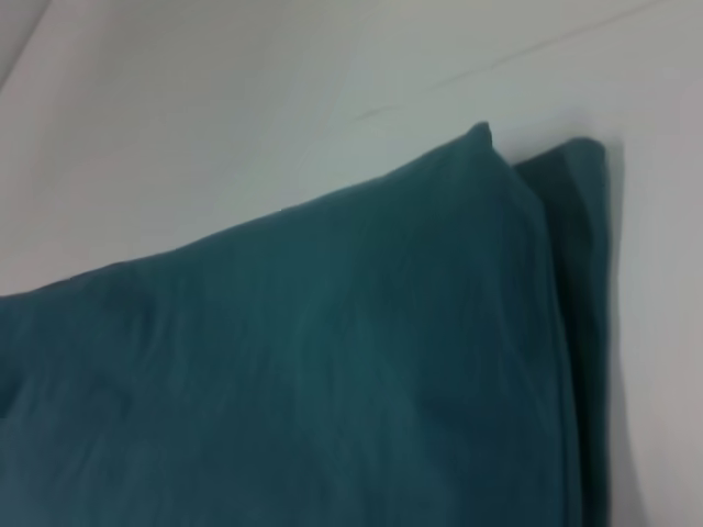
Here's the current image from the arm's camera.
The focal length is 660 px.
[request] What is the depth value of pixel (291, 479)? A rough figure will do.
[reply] 0.30 meters
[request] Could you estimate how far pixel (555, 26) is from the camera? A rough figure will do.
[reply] 0.36 meters
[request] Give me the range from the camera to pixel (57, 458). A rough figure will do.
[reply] 0.41 meters
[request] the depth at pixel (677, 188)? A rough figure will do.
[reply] 0.27 meters
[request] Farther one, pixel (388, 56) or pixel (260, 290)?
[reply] pixel (388, 56)
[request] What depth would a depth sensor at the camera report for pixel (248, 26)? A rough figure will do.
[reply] 0.59 meters
